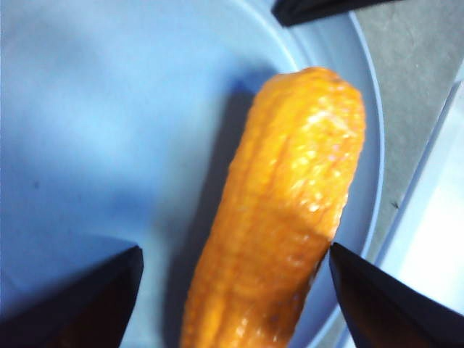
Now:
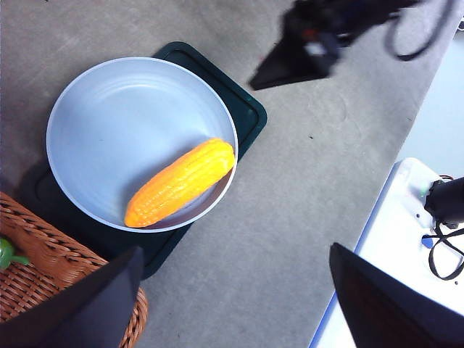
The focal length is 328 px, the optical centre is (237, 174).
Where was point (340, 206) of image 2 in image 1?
[386, 139]
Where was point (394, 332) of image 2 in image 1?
on the gripper
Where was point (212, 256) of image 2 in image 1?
hidden
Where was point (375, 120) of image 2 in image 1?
[430, 22]
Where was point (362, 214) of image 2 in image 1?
[414, 151]
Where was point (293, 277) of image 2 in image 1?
hidden
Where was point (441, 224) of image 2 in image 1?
out of view
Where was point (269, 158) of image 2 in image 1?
hidden
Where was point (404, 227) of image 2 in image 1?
out of view
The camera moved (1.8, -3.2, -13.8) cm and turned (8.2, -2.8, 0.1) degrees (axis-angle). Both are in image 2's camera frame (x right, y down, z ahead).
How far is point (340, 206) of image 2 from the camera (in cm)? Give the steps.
Match in image 1: (386, 139)
Lens distortion: small
With the camera's turn undone = (386, 139) rotated by (-8.2, 2.8, -0.1) degrees = (405, 186)
Parallax in x = 405 - 340 = 65 px
Pixels from centre = 405 - 237 = 168 px
Depth = (focal length × move right - pixels from centre × move ahead) / parallax = (328 × 1.8 - 168 × (-13.8)) / 65 = (590.4 - (-2318.4)) / 65 = 2908.8 / 65 = 44.8 cm
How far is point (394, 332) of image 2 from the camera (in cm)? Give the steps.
Match in image 1: it moves with the camera, so can't triangulate
Estimated depth ≈ 8.0 cm
